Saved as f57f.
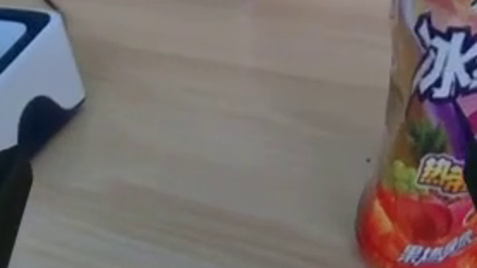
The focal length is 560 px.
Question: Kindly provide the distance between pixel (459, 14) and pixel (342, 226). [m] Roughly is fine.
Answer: Approximately 0.15 metres.

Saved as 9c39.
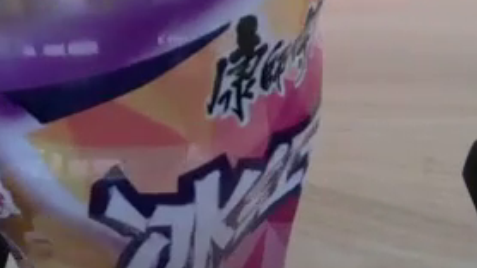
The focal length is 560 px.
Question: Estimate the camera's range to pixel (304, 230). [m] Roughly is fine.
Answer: It's roughly 0.23 metres from the lens.

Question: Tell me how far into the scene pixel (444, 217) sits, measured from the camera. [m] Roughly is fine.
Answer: Somewhere near 0.24 metres.

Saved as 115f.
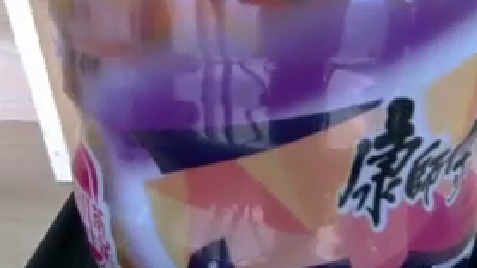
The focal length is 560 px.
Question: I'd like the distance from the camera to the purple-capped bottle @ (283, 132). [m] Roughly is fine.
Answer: Around 0.06 metres.

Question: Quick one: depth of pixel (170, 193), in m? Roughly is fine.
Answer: Its depth is about 0.07 metres.

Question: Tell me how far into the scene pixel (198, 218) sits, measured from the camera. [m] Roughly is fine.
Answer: 0.07 metres, roughly.

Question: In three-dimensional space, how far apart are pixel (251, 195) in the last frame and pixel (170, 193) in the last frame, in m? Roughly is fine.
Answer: I get 0.01 metres.

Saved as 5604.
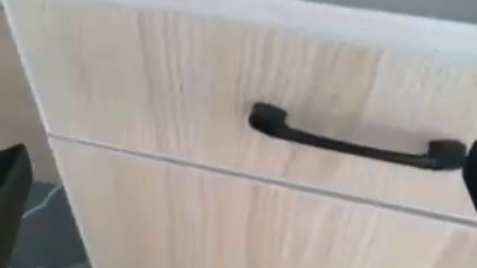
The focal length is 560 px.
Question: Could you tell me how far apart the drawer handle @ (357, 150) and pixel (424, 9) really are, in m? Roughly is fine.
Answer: 0.09 metres

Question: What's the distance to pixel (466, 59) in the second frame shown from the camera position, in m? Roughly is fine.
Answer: 0.34 metres from the camera.

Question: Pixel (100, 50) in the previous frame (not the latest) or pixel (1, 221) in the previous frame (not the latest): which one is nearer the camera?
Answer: That would be pixel (100, 50) in the previous frame (not the latest).

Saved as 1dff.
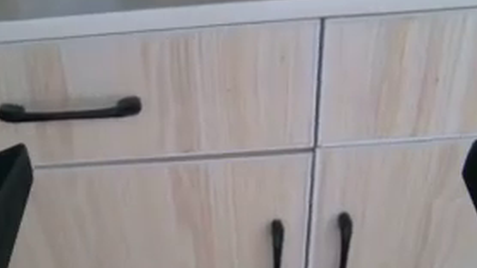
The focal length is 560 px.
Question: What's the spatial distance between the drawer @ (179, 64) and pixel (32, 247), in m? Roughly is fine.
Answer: Around 0.26 metres, point to point.

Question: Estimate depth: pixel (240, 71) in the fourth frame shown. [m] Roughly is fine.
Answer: It's 0.34 metres away.

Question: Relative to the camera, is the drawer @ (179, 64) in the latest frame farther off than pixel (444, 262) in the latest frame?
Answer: no

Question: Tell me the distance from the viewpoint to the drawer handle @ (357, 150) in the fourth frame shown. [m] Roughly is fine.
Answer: Approximately 0.35 metres.

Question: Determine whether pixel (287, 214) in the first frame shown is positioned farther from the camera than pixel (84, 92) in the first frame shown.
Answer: no

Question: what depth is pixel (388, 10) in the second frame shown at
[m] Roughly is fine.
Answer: About 0.39 metres from the camera.

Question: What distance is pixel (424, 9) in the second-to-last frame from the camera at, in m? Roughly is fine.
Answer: Depth: 0.29 metres.

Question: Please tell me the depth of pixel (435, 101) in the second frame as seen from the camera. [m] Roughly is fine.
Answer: 0.31 metres or so.

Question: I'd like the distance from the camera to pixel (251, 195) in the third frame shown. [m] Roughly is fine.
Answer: 0.06 metres, roughly.

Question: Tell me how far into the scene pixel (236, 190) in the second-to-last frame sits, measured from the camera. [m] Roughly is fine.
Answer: Roughly 0.42 metres from the viewpoint.

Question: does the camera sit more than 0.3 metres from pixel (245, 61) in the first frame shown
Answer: yes

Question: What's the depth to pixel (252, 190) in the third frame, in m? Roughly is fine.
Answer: Around 0.06 metres.

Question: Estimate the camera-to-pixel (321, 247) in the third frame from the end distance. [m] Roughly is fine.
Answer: About 0.07 metres.

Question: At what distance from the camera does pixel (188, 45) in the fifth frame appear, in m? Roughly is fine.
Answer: It's about 0.46 metres away.

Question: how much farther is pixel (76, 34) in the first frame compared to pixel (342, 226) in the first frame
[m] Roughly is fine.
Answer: Approximately 0.19 metres.

